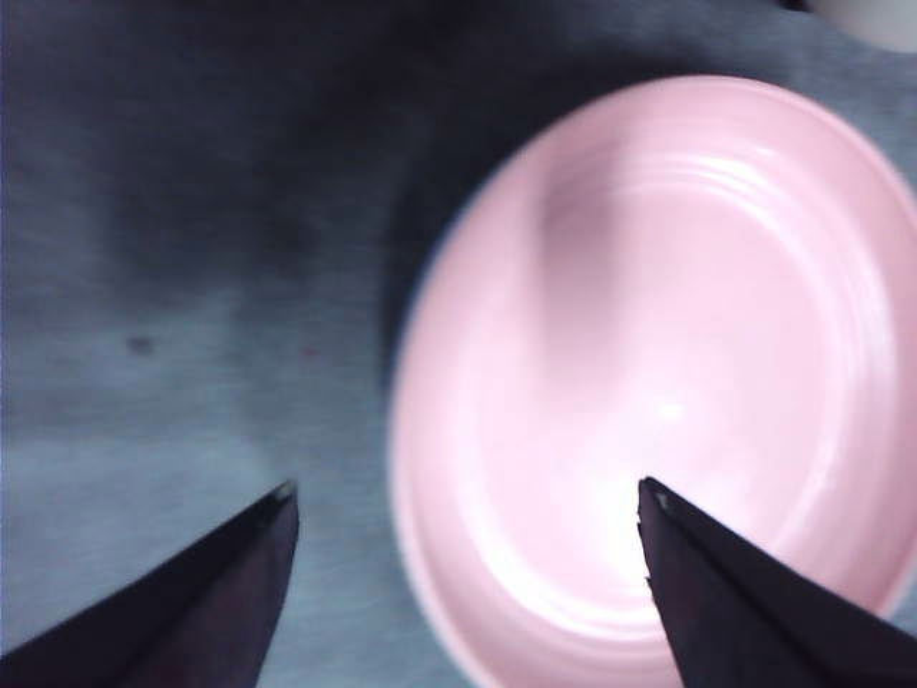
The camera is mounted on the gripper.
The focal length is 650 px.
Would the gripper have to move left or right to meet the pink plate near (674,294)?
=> right
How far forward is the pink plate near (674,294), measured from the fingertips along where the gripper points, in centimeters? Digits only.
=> 10.3
